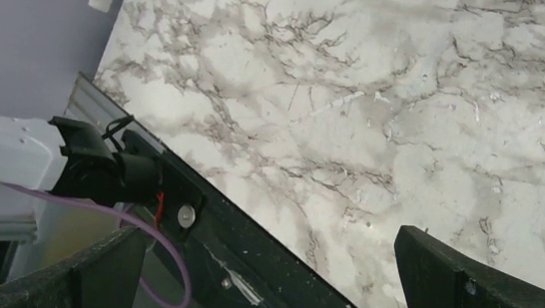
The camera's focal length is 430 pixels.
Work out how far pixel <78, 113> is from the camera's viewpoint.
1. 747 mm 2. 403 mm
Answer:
1
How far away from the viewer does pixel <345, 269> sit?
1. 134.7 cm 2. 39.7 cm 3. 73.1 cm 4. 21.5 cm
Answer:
2
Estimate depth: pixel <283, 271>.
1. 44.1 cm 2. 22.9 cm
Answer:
1
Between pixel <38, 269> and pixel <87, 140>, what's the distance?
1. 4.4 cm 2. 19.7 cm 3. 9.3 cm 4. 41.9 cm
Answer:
4
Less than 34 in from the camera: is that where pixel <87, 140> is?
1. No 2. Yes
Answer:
2
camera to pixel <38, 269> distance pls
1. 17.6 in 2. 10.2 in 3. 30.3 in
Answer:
3
